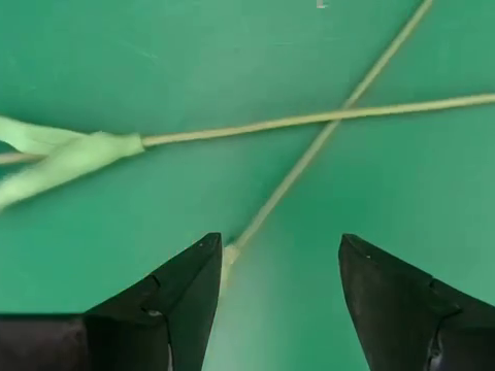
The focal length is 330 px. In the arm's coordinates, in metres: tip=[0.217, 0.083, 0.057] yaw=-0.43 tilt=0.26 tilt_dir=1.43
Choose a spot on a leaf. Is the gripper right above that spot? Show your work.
Leaf: at (98, 148)
Spot straight below the gripper: (283, 214)
Offset right in the picture ≈ -0.089 m
Offset up in the picture ≈ 0.033 m
Picture right, in the arm's axes = (cos(yaw), sin(yaw)) = (cos(-0.43), sin(-0.43)) = (0.909, -0.417)
Picture up, in the arm's axes = (-sin(yaw), cos(yaw)) = (0.417, 0.909)
Move = offset right × picture right + offset up × picture up = -0.089 × (0.909, -0.417) + 0.033 × (0.417, 0.909) = (-0.067, 0.067) m
New position = tip + move = (0.217, 0.083) + (-0.067, 0.067) = (0.150, 0.150) m
Distance to move = √((-0.067)² + 0.067²) = 0.095 m
Lined up (within 0.02 m)? 0.095 ≥ 0.02, so no
